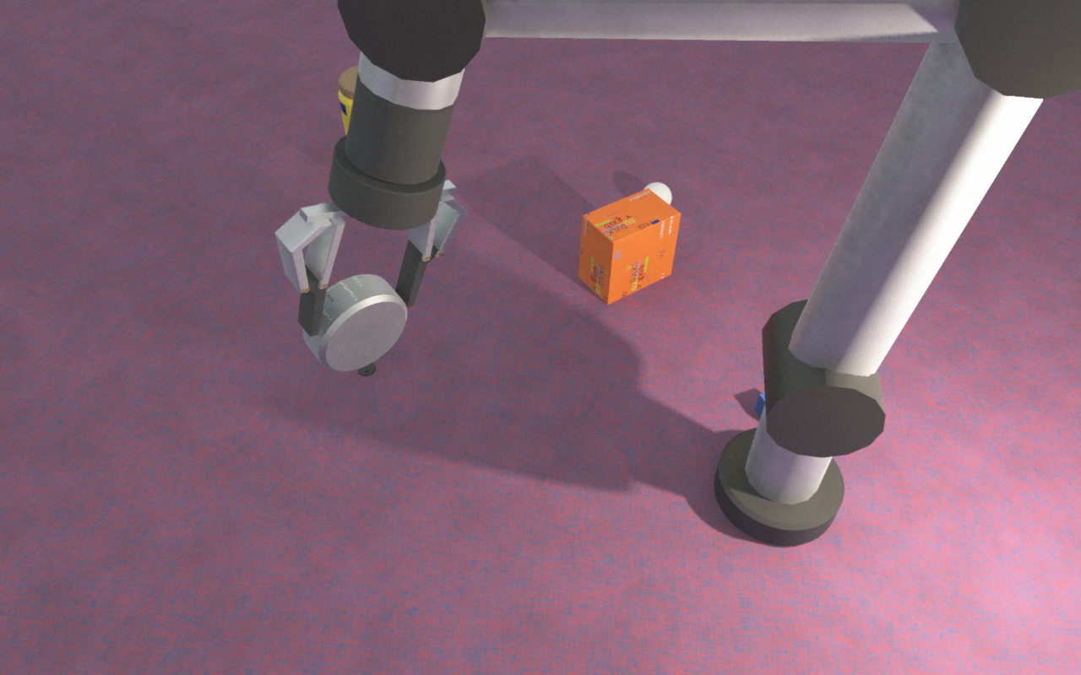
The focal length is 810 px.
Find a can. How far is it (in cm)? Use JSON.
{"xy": [357, 323], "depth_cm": 65.6}
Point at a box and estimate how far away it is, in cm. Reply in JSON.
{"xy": [627, 245], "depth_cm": 89.8}
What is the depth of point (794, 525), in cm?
70.9
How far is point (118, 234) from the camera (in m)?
1.03
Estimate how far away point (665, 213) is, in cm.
91.9
